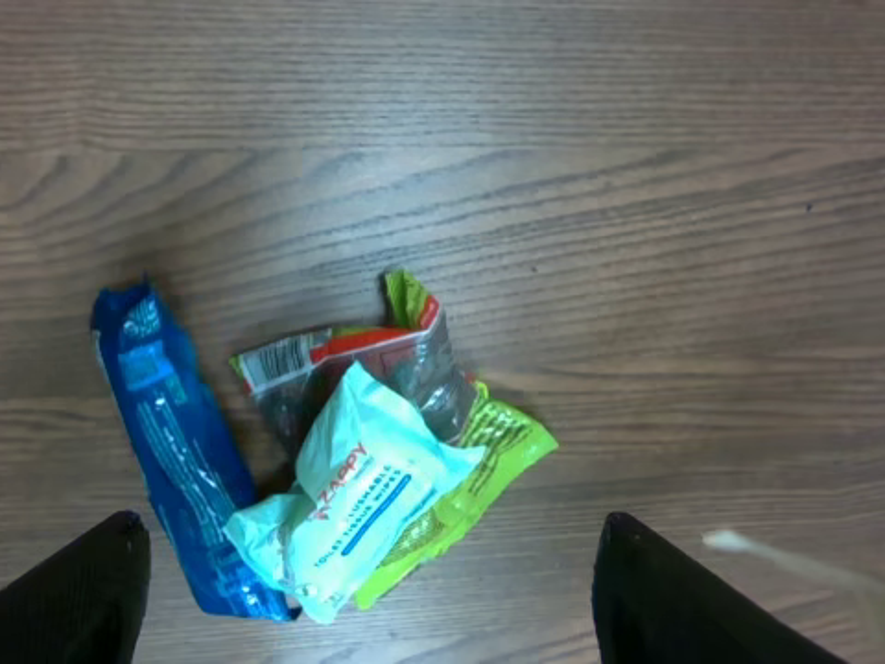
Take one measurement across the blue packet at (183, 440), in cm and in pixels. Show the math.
True span ≈ 17.2 cm
Opposite edges: (129, 289), (246, 617)
Span in the image = sqrt((246 - 129)^2 + (617 - 289)^2) = 348 px
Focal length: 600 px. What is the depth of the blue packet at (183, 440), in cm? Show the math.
Distance from the camera = focal length * true span / span in the image = 600 * 17.2 / 348 = 29.7 cm
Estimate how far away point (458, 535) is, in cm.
33.5
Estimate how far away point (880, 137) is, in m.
0.351
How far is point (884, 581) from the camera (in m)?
0.397
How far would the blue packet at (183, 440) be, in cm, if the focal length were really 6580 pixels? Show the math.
Distance from the camera = focal length * true span / span in the image = 6580 * 17.2 / 348 = 325.2 cm
